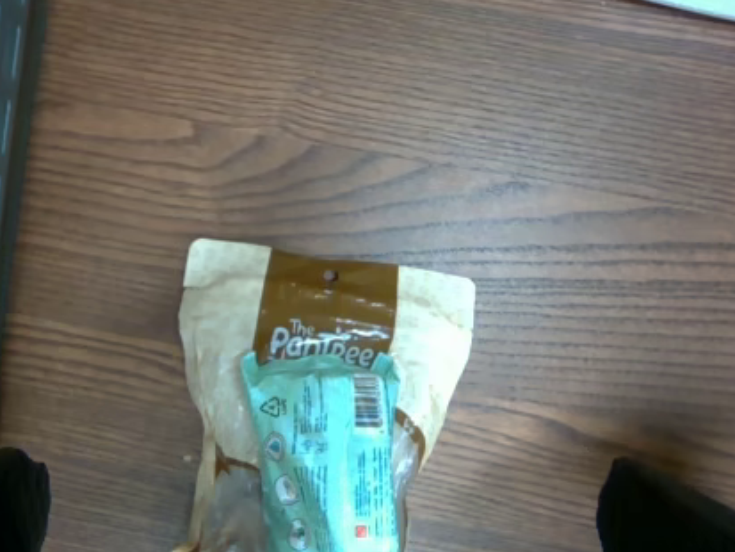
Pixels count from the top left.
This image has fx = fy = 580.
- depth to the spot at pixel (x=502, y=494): 32.0 cm
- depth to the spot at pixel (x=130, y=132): 30.9 cm
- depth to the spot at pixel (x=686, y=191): 33.0 cm
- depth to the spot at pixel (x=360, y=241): 31.7 cm
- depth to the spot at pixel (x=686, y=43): 33.2 cm
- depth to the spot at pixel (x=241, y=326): 28.5 cm
